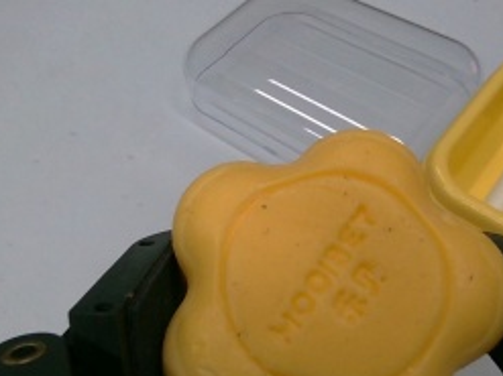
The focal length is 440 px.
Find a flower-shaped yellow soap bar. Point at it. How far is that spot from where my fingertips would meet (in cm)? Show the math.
Where the fingertips would meet: pixel (325, 269), depth ≈ 11.2 cm
Flower-shaped yellow soap bar: pixel (349, 299), depth ≈ 6.8 cm
Forward = object depth − fingertip depth = 6.8 − 11.2 = -4.4 cm
Right of the fingertips ≈ 0.0 cm
Down from the fingertips ≈ 0.2 cm
Straight-line distance = √(forward² + right² + down²) = √((-4.4)² + 0.0² + 0.2²) = 4.4 cm
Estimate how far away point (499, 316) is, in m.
0.07
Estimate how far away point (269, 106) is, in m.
0.23
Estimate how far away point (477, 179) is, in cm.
18.7
